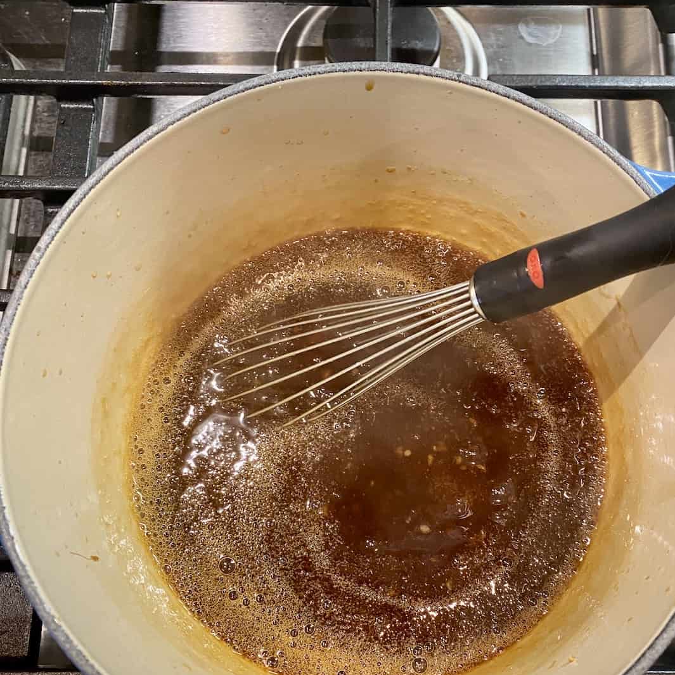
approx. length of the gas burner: 10.8 centimeters
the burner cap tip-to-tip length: 6.2 centimeters
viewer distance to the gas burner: 52.8 centimeters
